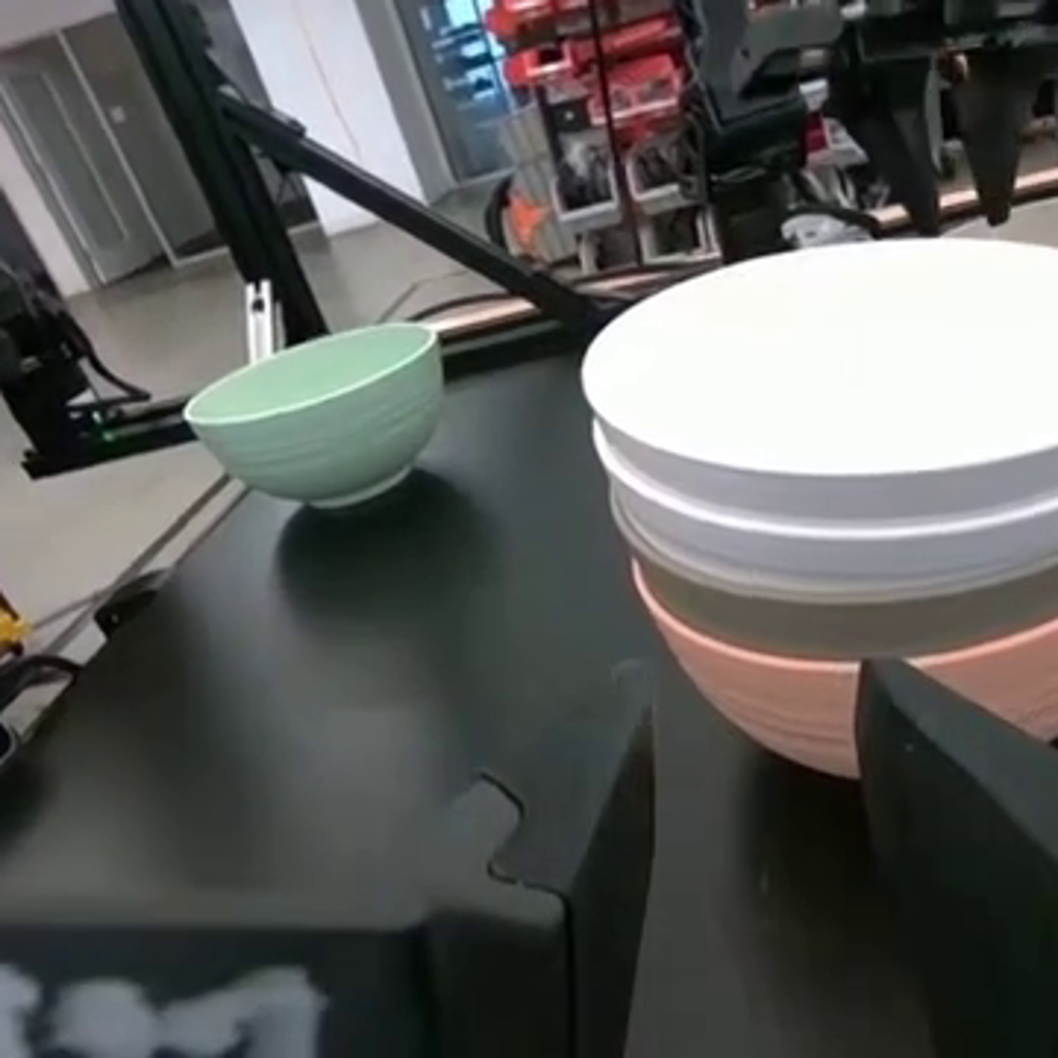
### From the viewpoint of the camera, is the salmon-orange bowl at column 1041, row 674 to the right or left of the mint green bowl at column 315, row 424? Answer in JSON.
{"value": "right"}

### Which is it for the mint green bowl at column 315, row 424 to reach the salmon-orange bowl at column 1041, row 674: farther from the camera, or closer to it? Answer in JSON.
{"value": "closer"}

### is the mint green bowl at column 315, row 424 too wide for a gripper opening of 10 centimeters? Answer in JSON.
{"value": true}

### For the mint green bowl at column 315, row 424 to reach the salmon-orange bowl at column 1041, row 674, which vertical direction in the image does it need to move? Answer in JSON.
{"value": "down"}

